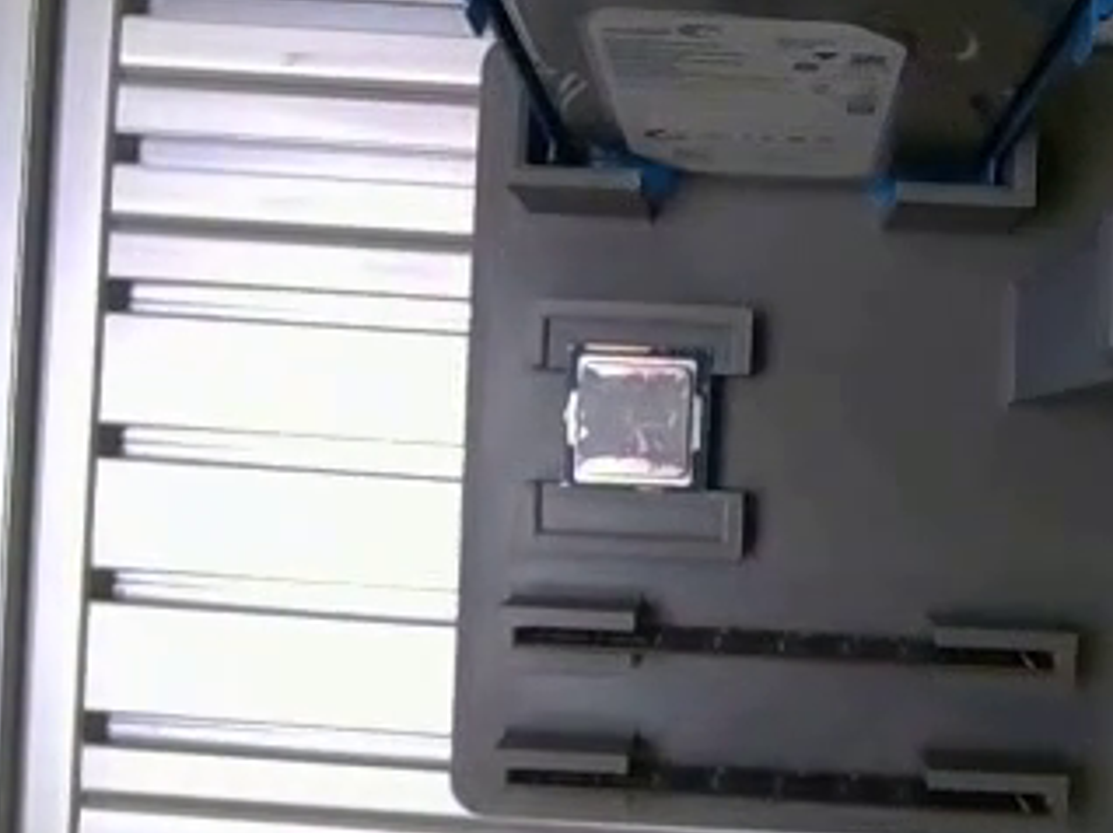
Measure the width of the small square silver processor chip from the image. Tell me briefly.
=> Something like 34 millimetres.
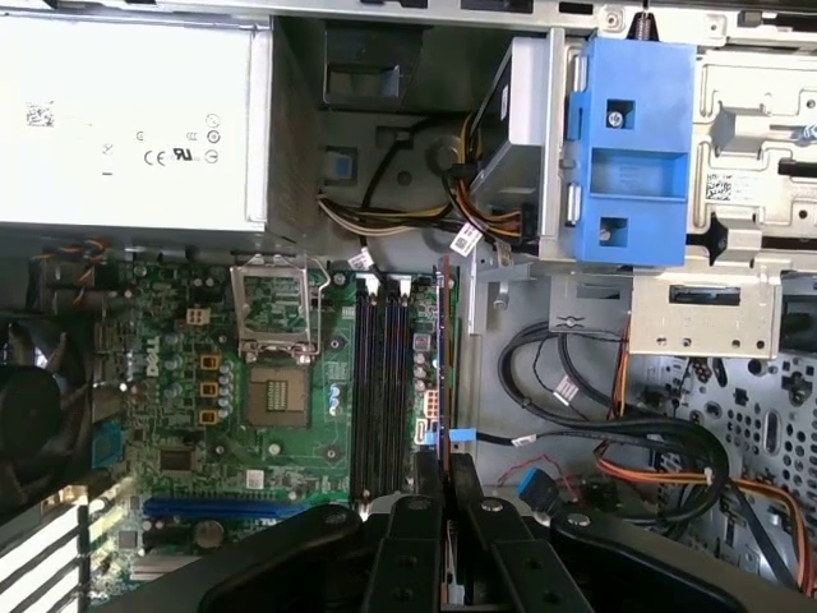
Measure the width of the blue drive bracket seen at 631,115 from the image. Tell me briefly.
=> Something like 42 millimetres.
